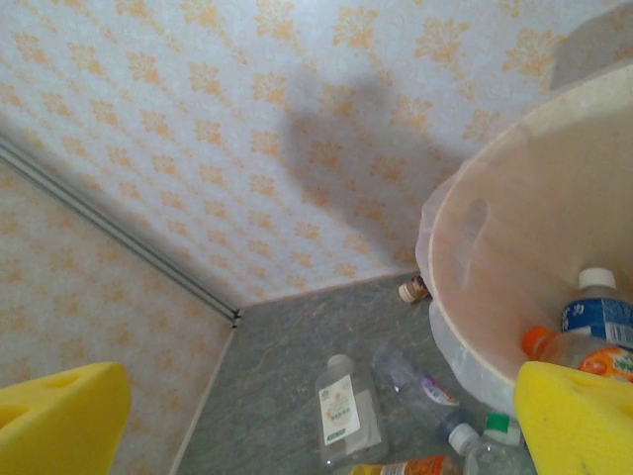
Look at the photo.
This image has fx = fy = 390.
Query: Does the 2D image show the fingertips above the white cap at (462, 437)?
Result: yes
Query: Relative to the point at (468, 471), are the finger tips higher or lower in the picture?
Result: higher
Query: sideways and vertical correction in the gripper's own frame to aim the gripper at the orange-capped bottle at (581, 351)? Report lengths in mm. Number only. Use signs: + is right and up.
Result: 202, -140
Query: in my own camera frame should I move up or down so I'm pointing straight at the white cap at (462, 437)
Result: down
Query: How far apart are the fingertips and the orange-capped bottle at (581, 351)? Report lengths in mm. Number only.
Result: 293
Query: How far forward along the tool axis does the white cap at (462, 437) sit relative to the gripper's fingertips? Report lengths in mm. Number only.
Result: 224
